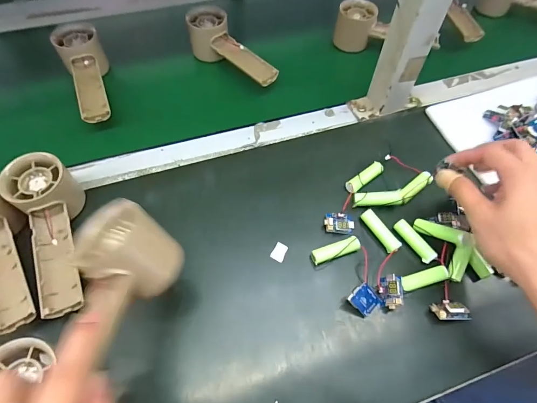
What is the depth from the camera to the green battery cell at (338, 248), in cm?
33.7
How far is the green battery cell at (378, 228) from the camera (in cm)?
35.1
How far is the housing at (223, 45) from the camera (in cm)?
47.0
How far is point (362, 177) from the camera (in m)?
0.376
